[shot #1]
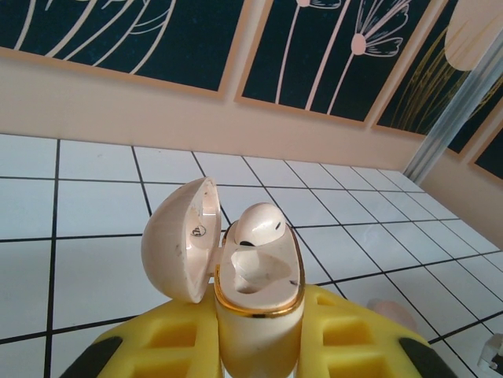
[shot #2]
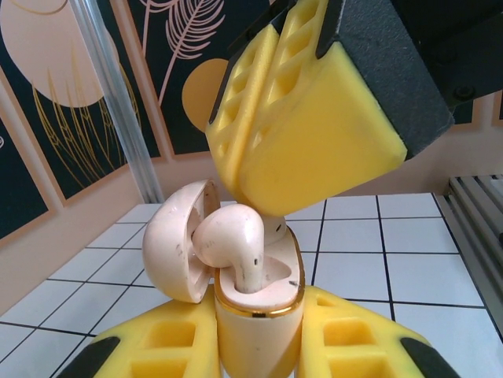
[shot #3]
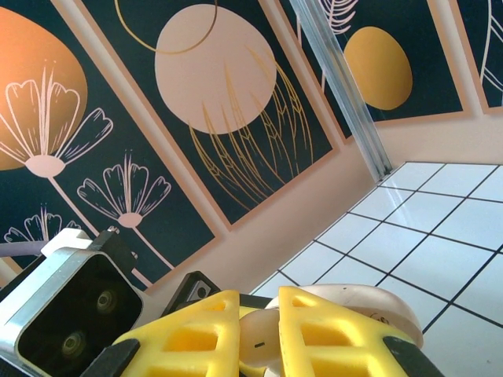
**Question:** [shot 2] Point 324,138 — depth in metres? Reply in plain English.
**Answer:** 0.069 meters or so.

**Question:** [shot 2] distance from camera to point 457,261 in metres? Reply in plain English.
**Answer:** 0.421 meters from the camera.

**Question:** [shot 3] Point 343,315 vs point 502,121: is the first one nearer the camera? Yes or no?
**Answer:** yes

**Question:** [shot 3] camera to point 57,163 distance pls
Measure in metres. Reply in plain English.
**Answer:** Its depth is about 0.540 meters.

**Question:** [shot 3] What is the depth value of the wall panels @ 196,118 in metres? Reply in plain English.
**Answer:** It's about 0.626 meters away.

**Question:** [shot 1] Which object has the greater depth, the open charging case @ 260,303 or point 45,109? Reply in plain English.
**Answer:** Point 45,109.

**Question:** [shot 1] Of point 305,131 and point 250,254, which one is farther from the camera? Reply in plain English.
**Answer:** It would be point 305,131.

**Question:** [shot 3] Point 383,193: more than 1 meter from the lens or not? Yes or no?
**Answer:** no

